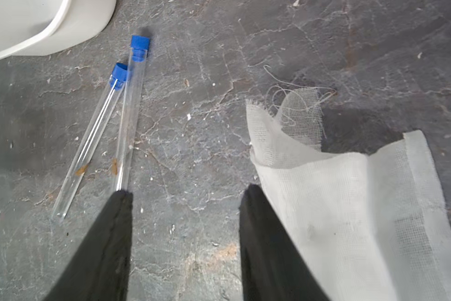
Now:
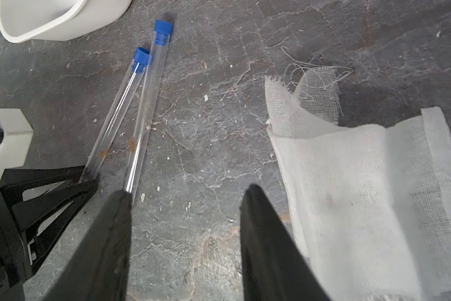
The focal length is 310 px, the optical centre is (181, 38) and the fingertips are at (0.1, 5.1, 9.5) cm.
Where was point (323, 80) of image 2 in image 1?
[305, 102]
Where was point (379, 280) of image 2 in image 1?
out of view
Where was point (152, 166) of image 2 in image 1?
[135, 186]
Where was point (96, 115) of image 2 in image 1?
[77, 133]
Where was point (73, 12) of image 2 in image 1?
[51, 29]
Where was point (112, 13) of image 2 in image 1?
[92, 27]
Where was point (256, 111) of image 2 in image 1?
[240, 132]
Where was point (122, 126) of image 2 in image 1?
[103, 145]
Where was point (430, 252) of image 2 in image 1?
[414, 281]
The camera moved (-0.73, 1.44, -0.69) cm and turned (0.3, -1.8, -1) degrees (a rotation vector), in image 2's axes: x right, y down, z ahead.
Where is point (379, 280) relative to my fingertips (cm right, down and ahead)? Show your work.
In image 1: out of view, so can't triangulate
Estimated depth ≈ 16.7 cm
Right of the camera ≈ 10.7 cm
Down from the camera ≈ 12.2 cm
From the fingertips = (right, down, depth) − fingertips = (10.7, 12.2, 16.7) − (0.1, 5.1, 9.5) = (10.6, 7.1, 7.2) cm
Between the fingers? no
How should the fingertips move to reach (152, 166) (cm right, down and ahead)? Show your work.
In image 1: (135, 186)
Lens distortion: small
With the camera's turn undone = (135, 186) rotated by (-0.3, 1.8, 1) degrees = (142, 187)
Parallax in y = 187 − 166 = 21 px
Pixels from centre = 187 − 38 = 149 px
Depth = (focal length × move down − pixels from centre × move ahead) ÷ parallax = (310 × 1.44 − 149 × (-0.69)) ÷ 21 = (446.4 − (-102.81)) ÷ 21 = 549.21 ÷ 21 = 26.2 cm
Right of the camera ≈ -2.4 cm
Down from the camera ≈ 10.1 cm
From the fingertips = (right, down, depth) − fingertips = (-2.4, 10.1, 26.2) − (0.1, 5.1, 9.5) = (-2.5, 5.0, 16.7) cm
Between the fingers? no
